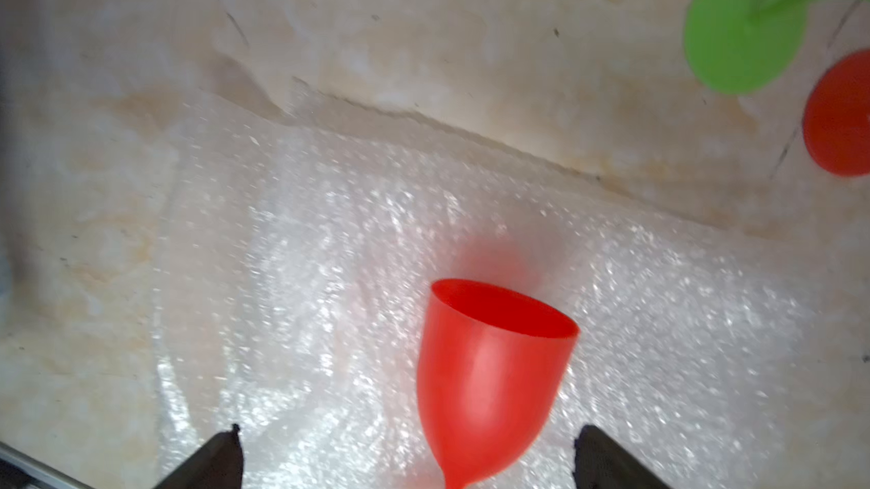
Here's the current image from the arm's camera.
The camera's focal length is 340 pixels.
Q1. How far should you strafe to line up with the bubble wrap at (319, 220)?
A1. 6.1 centimeters to the left

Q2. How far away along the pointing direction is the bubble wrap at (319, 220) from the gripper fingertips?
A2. 16.9 centimeters

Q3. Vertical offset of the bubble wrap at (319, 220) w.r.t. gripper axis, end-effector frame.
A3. 0.4 centimeters up

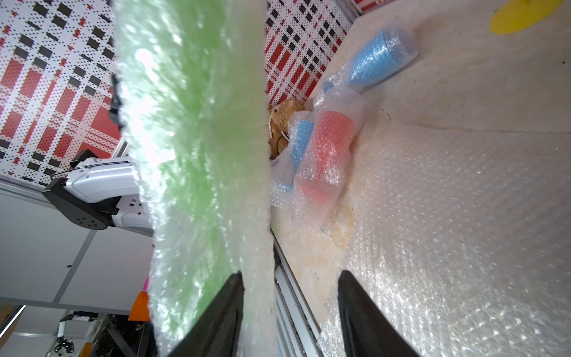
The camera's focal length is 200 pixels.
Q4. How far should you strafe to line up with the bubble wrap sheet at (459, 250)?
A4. 19.7 centimeters to the right

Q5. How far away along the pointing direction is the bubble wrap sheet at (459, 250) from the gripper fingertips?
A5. 10.9 centimeters

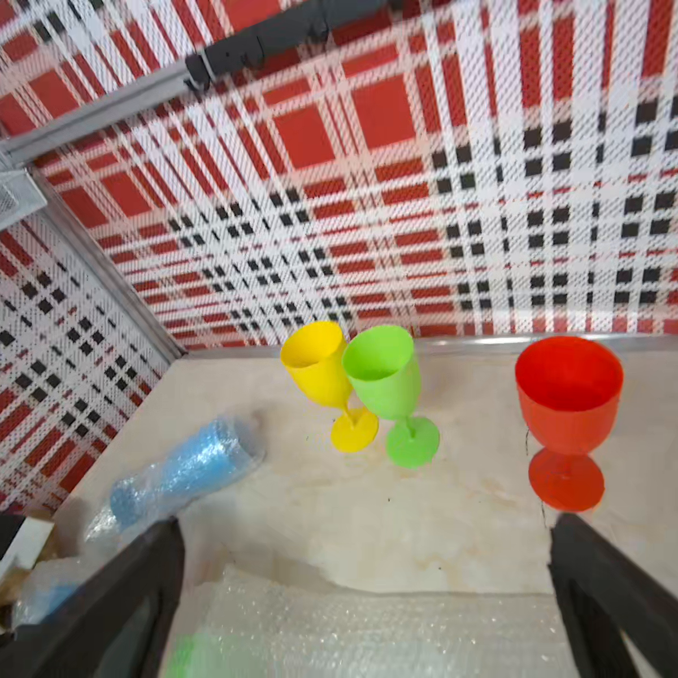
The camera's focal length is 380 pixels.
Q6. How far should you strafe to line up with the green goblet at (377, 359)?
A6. 1.7 centimeters to the right

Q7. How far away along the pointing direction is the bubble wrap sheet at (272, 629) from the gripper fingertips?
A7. 17.0 centimeters

